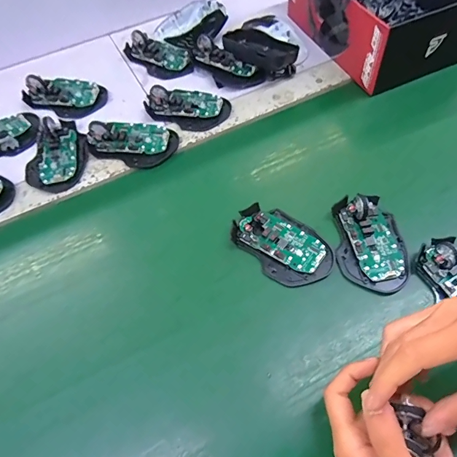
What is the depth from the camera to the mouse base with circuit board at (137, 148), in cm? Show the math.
Opposite edges: (86, 142), (178, 146)
Actual size across the line of sight ≈ 11.8 cm
Apparent size = √((178 − 86)² + (146 − 142)²) = 92 px
Focal length ≈ 360 px
Depth = focal length × actual size ÷ apparent size = 360 × 11.8 ÷ 92 = 46.2 cm
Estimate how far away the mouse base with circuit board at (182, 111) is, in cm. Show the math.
Opposite edges: (143, 102), (229, 115)
Actual size across the line of sight ≈ 11.8 cm
Apparent size = √((229 − 143)² + (115 − 102)²) = 87 px
Depth = focal length × actual size ÷ apparent size = 360 × 11.8 ÷ 87 = 48.8 cm
